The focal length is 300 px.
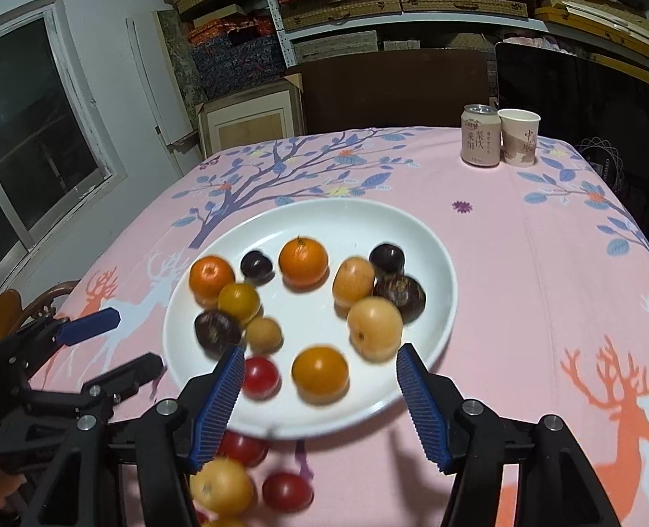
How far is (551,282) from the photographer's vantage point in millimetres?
220

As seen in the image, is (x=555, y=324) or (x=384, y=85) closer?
(x=555, y=324)

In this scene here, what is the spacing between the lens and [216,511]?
0.411 feet

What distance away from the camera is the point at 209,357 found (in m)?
0.235

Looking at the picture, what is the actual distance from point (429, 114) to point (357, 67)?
37.1 cm

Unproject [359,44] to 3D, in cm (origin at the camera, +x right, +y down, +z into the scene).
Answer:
(15.4, -97.4, 104.5)

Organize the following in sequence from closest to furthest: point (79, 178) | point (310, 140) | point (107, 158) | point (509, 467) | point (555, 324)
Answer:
point (509, 467) → point (555, 324) → point (310, 140) → point (79, 178) → point (107, 158)

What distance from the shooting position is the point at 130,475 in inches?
6.32

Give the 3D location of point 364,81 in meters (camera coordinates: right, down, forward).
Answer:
(0.174, -0.794, 1.108)

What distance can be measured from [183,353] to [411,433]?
19.1cm

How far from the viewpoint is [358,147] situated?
0.522 m

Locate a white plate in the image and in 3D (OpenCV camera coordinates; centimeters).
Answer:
(436,254), at (9.5, -0.8, 24.1)

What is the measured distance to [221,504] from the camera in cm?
12.6

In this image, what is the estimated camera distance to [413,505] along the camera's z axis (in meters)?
0.129

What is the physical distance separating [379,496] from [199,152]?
183.0 centimetres

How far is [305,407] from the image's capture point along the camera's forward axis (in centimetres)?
18.7

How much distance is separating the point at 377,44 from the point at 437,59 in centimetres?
27.3

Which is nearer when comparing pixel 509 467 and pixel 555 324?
pixel 509 467
